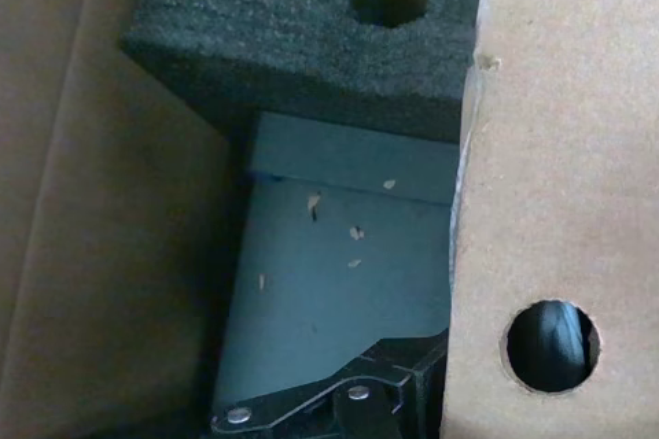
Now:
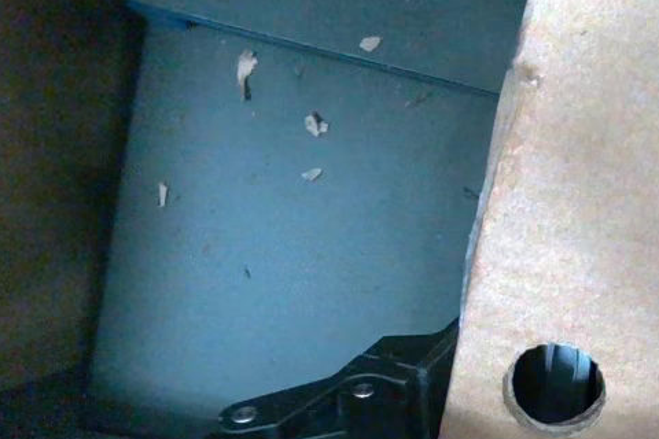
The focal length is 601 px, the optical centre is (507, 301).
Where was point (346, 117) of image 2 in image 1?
[375, 227]
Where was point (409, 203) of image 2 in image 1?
[416, 278]
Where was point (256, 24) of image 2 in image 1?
[320, 177]
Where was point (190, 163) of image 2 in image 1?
[279, 262]
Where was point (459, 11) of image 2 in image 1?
[440, 161]
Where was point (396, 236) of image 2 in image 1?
[408, 299]
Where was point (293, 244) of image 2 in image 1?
[343, 308]
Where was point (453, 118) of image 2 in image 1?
[441, 224]
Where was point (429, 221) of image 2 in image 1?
[428, 288]
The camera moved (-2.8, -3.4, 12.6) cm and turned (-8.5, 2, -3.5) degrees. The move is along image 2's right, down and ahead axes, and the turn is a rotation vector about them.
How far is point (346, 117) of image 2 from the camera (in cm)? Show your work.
Same point in image 1: (375, 227)
Lens distortion: small
Corrected for the turn = (375, 227) rotated by (8.5, -2, 3.5) degrees = (356, 124)
Parallax in x = 356 - 346 = 10 px
Pixels from centre = 356 - 507 = -151 px
Depth = (focal length * move right - pixels from centre * move ahead) / parallax = (601 * (-2.8) - (-151) * 12.6) / 10 = (-1682.8 - (-1902.6)) / 10 = 219.8 / 10 = 22.0 cm
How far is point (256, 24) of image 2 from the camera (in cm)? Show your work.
Same point in image 1: (320, 177)
Lens distortion: small
Corrected for the turn = (320, 177) rotated by (8.5, -2, 3.5) degrees = (299, 66)
Parallax in x = 299 - 256 = 43 px
Pixels from centre = 299 - 507 = -208 px
Depth = (focal length * move right - pixels from centre * move ahead) / parallax = (601 * (-2.8) - (-208) * 12.6) / 43 = (-1682.8 - (-2620.8)) / 43 = 938 / 43 = 21.8 cm
